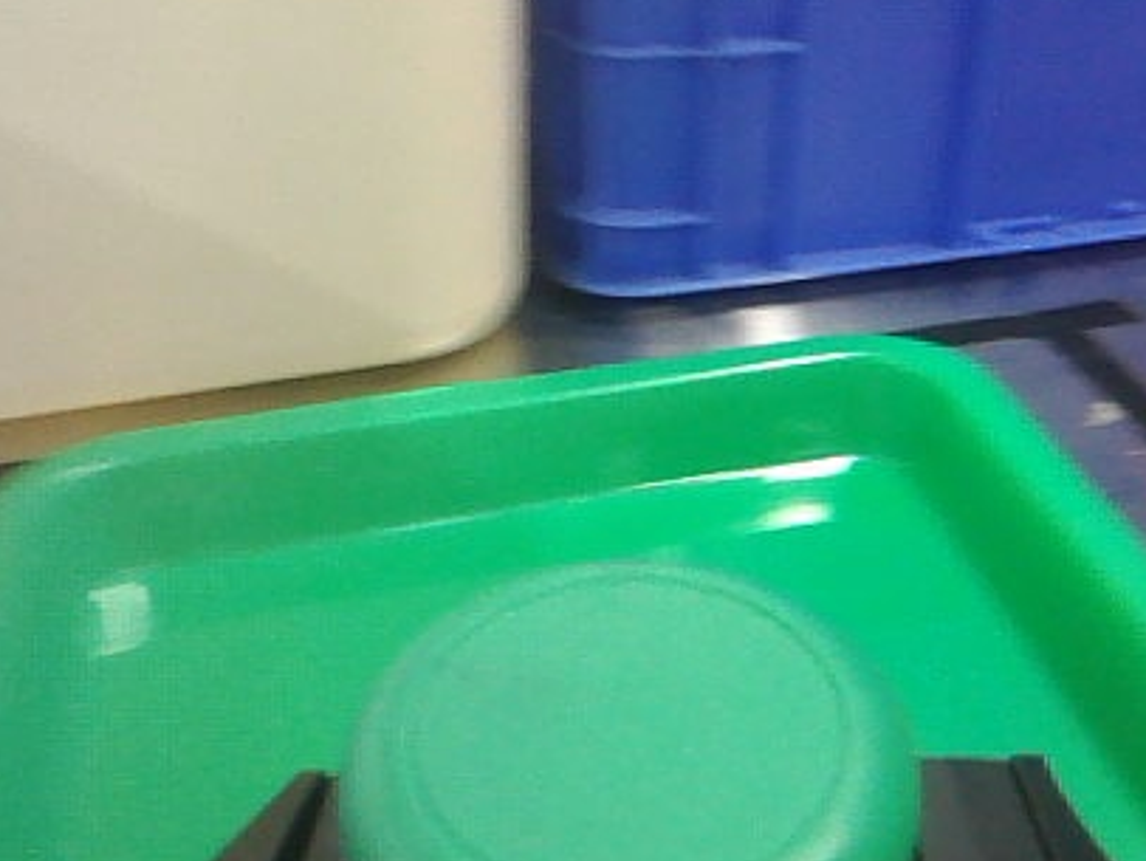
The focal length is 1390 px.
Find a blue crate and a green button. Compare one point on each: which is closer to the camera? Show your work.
Blue crate: pixel (803, 80), depth ≈ 44.7 cm
Green button: pixel (633, 791), depth ≈ 8.3 cm
Compare the depths: 8.3 < 44.7
Closer to the camera: green button
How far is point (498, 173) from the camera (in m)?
0.431
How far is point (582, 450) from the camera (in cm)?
37.9
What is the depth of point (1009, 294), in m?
0.484
